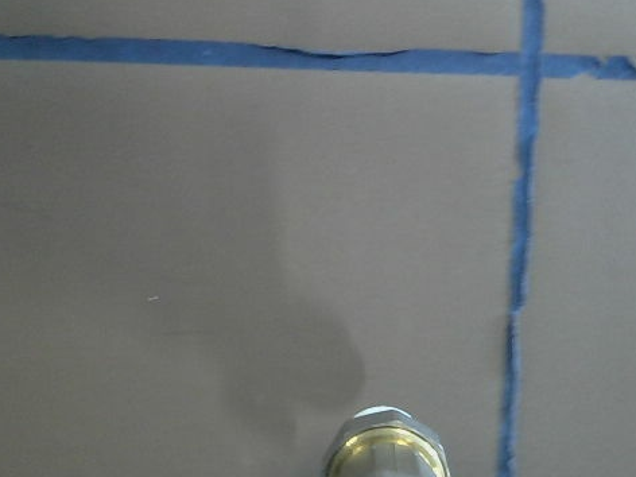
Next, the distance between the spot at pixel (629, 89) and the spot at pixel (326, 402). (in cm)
18.9 cm

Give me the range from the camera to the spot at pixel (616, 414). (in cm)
27.1 cm

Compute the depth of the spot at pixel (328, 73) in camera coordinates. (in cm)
26.6 cm

